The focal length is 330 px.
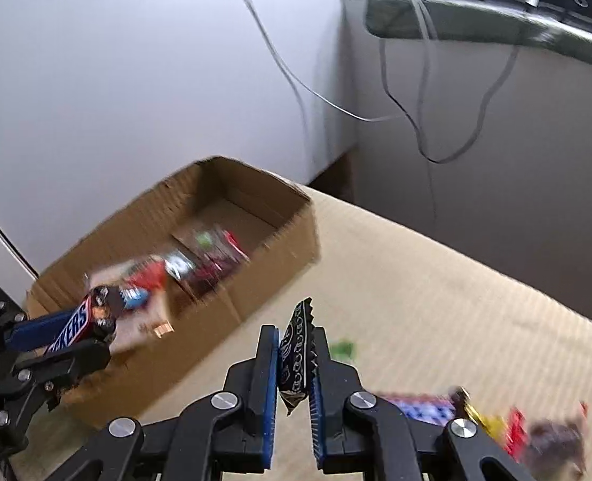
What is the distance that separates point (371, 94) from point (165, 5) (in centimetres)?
41.7

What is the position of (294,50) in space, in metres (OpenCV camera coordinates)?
(-0.001, -0.298, 0.455)

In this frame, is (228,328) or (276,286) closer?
(228,328)

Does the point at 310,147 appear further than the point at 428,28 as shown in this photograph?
Yes

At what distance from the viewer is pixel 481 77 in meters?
0.412

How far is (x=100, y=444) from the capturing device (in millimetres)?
54

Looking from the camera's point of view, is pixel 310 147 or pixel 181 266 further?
pixel 310 147

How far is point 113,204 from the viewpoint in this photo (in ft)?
1.107

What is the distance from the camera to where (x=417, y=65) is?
0.473 m

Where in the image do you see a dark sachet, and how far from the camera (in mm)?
[298, 360], 100 mm

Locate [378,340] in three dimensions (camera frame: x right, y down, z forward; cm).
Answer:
(6.2, 7.5, 23.3)

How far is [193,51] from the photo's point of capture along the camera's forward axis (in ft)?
1.101

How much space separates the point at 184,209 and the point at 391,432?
1.110ft

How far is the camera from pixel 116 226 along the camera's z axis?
0.306 m

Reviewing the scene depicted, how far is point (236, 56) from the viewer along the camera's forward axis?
15.14 inches

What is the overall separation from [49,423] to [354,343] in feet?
0.947

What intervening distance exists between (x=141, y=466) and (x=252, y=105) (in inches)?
18.00

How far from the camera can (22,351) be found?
131 mm
